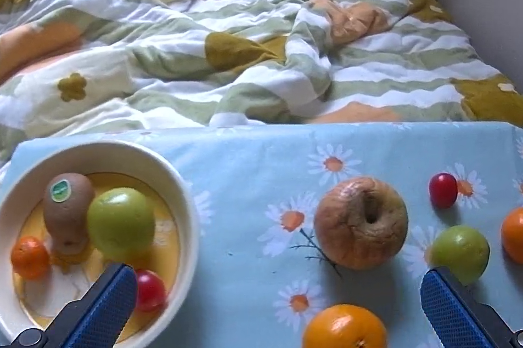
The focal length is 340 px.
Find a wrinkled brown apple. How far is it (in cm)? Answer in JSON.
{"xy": [361, 223], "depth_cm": 22.8}
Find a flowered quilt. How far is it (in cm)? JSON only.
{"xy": [173, 54], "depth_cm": 66.1}
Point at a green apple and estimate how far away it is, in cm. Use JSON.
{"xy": [460, 254], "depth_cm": 23.3}
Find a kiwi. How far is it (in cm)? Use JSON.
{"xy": [66, 207], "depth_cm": 22.9}
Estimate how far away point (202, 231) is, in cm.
27.5
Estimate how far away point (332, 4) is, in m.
0.827
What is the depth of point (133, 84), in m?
0.633
